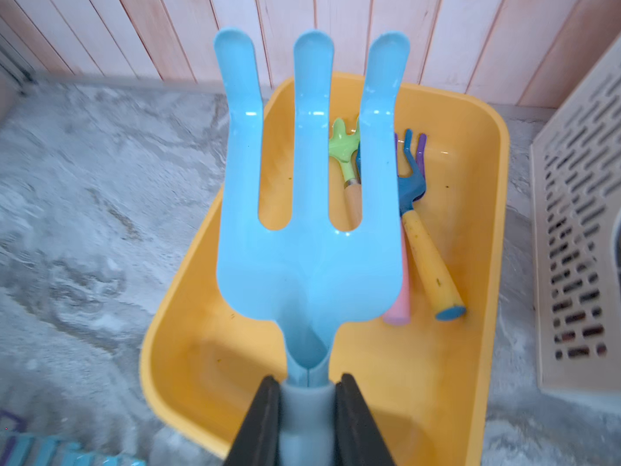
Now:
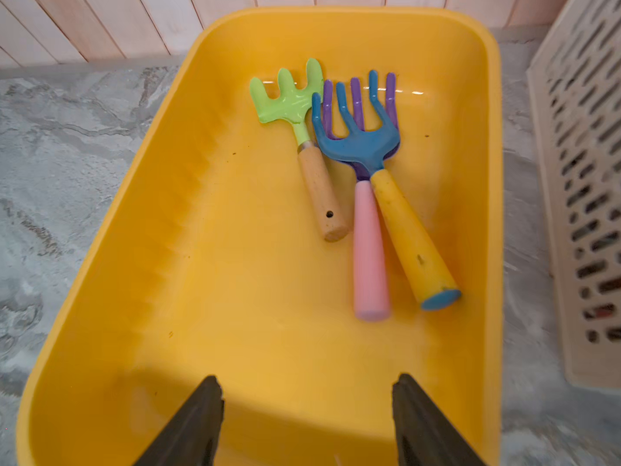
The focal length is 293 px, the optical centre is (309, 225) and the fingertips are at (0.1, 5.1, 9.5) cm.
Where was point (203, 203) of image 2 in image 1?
[264, 216]
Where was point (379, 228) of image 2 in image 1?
[406, 254]
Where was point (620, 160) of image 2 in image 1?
[587, 230]
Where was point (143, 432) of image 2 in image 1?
[212, 386]
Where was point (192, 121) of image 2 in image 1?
[268, 152]
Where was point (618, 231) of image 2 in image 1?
[582, 280]
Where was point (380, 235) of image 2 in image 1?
[406, 260]
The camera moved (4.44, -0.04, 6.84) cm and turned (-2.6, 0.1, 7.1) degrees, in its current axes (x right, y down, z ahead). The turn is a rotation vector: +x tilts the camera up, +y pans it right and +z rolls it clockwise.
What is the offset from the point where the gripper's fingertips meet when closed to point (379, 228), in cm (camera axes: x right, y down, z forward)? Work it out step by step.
Same point in image 1: (406, 254)
Lens distortion: small
Without the rotation = (406, 254) rotated by (2.6, -0.1, -7.1) degrees = (407, 229)
Parallax in x = 407 - 379 = 28 px
Pixels from centre = 407 - 309 = 98 px
Depth = (focal length * move right - pixels from centre * move ahead) / parallax = (293 * 4.44 - 98 * 6.84) / 28 = (1300.92 - 670.32) / 28 = 630.6 / 28 = 22.5 cm
Right of the camera = (x - centre x) * depth / focal length = (379 - 309) * 22.5 / 293 = 5.4 cm
Down from the camera = (y - centre y) * depth / focal length = (228 - 225) * 22.5 / 293 = 0.2 cm
Offset = (right, down, depth) - fingertips = (5.4, 0.2, 22.5) - (0.1, 5.1, 9.5) = (5.3, -4.9, 13.0) cm
Between the fingers? no
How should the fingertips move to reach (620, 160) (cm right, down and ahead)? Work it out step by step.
Same point in image 1: (587, 230)
Lens distortion: small
Without the rotation = (587, 230) rotated by (2.6, -0.1, -7.1) degrees = (585, 182)
Parallax in x = 585 - 620 = -35 px
Pixels from centre = 585 - 309 = 276 px
Depth = (focal length * move right - pixels from centre * move ahead) / parallax = (293 * 4.44 - 276 * 6.84) / (-35) = (1300.92 - 1887.84) / (-35) = -586.92 / (-35) = 16.8 cm
Right of the camera ~ 18.0 cm
Down from the camera ~ -3.5 cm
Offset = (right, down, depth) - fingertips = (18.0, -3.5, 16.8) - (0.1, 5.1, 9.5) = (17.9, -8.6, 7.3) cm
Between the fingers? no
